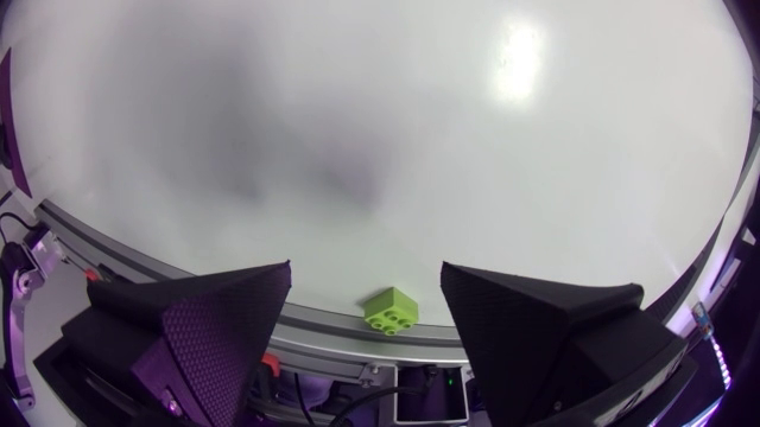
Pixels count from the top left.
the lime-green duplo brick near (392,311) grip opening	4.3 cm
